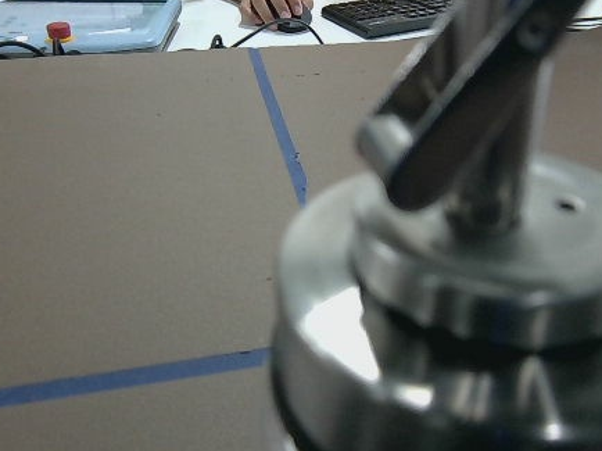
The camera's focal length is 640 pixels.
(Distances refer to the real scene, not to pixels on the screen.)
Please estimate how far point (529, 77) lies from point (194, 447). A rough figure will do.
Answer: 18 centimetres.
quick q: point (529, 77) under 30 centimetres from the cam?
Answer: Yes.
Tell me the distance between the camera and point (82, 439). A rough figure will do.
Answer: 25 centimetres.
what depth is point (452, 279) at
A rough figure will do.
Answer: 16 centimetres.
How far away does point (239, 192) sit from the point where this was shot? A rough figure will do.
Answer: 40 centimetres.
